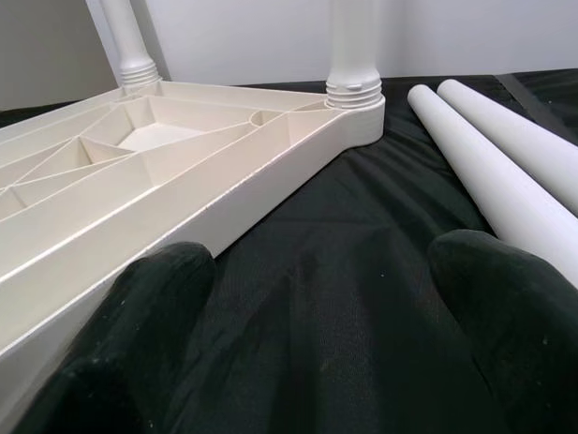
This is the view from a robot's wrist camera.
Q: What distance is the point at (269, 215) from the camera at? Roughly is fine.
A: I'd estimate 0.25 m.
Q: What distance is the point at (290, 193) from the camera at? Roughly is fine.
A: I'd estimate 0.27 m.
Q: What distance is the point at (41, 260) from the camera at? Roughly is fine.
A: I'd estimate 0.16 m.
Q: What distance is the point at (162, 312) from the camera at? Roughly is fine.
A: I'd estimate 0.07 m.
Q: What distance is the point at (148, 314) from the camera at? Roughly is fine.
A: I'd estimate 0.07 m.
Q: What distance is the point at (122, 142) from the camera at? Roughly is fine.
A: I'd estimate 0.40 m.
